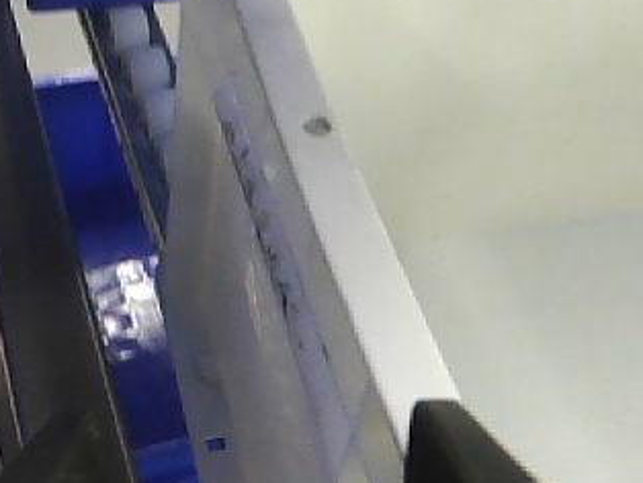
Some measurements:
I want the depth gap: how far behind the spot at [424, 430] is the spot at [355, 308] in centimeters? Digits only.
8.3
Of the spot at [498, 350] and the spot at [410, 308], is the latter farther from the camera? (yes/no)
no
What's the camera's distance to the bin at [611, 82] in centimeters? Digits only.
44.7
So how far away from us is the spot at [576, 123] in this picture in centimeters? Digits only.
46.1
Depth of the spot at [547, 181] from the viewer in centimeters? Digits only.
48.8
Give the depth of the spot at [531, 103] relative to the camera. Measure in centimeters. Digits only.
44.1
